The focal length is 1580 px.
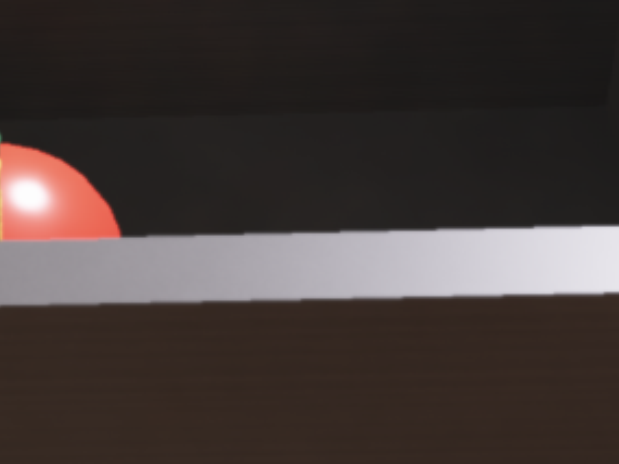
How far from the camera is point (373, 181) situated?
19.42 inches

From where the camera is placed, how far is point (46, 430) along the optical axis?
0.242 meters

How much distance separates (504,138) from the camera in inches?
20.02

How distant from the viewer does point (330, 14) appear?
49.1cm
